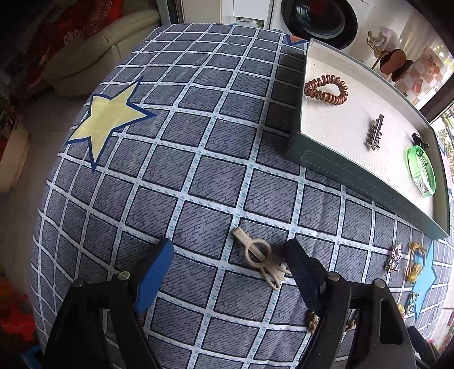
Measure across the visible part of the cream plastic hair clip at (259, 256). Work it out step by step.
True size: about 1.9 cm
Edges: (250, 265), (270, 246)
Size in pixels = sqrt((270 - 250)^2 + (265 - 246)^2) = 28 px
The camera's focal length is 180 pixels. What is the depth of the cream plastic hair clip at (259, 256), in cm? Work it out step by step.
Depth = focal length * true size / size in pixels = 180 * 1.9 / 28 = 12.2 cm
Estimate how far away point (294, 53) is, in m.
0.19
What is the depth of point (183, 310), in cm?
10.6
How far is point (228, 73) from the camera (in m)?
0.17
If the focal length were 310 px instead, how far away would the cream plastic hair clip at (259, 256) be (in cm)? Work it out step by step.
Depth = focal length * true size / size in pixels = 310 * 1.9 / 28 = 21.0 cm
